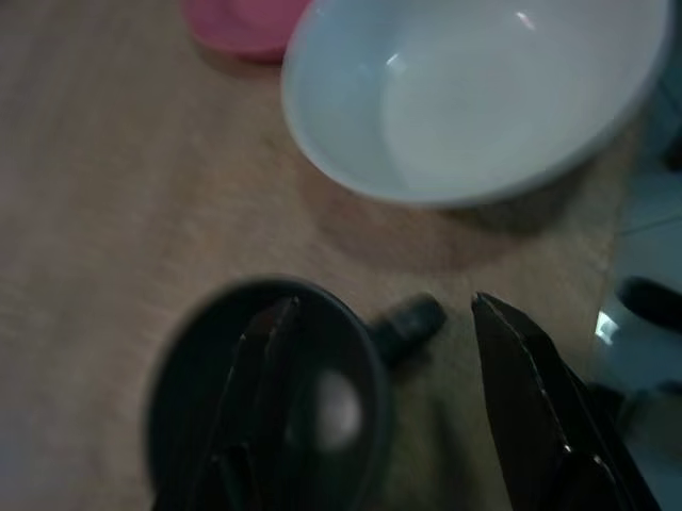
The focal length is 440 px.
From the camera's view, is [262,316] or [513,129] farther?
[513,129]

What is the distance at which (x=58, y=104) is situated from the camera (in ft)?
1.253

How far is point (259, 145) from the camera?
0.277m

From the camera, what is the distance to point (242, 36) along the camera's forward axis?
30.4 centimetres

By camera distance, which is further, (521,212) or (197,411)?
(521,212)

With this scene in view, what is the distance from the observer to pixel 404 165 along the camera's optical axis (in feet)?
0.724

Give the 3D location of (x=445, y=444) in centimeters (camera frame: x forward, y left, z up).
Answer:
(18.0, -4.2, -8.0)

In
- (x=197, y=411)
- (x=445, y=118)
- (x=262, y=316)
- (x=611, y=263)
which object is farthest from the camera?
(x=445, y=118)

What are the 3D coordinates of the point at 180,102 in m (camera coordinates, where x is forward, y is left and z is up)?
(0.321, 0.121, 0.110)

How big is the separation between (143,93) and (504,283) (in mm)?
305

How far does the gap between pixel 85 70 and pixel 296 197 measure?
0.890 feet

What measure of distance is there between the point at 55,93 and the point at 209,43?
183 mm

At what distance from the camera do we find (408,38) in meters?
0.246

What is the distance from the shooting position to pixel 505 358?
0.285 feet

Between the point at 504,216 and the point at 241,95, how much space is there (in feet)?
0.640

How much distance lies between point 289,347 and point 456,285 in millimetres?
127

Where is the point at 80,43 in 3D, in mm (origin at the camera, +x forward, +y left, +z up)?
(403, 244, 193)

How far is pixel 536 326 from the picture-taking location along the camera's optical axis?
0.085 meters

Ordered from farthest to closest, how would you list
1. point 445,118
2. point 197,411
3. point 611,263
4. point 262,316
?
point 445,118 → point 611,263 → point 262,316 → point 197,411

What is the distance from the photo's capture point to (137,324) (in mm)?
264

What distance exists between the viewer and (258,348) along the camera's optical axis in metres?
0.081

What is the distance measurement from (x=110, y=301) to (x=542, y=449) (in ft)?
0.908

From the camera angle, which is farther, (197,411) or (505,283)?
(505,283)
